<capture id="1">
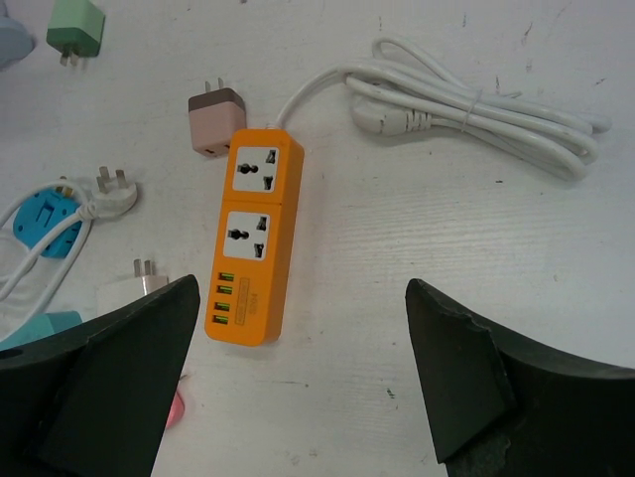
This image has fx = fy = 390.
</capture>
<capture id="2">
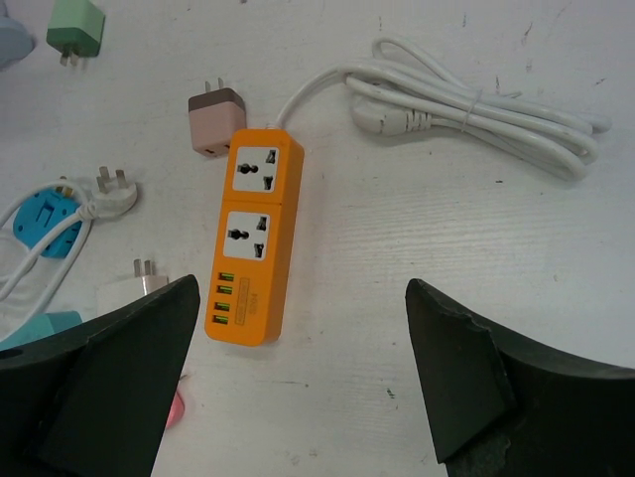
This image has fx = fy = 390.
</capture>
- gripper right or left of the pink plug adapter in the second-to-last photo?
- right
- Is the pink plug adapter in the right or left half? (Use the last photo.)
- left
